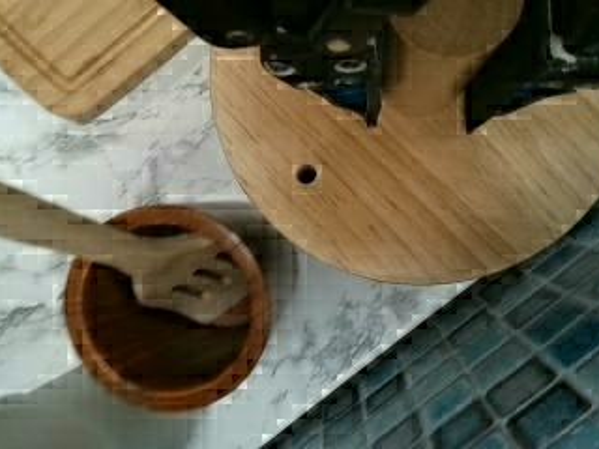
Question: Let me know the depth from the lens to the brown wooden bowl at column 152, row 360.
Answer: 28.3 cm

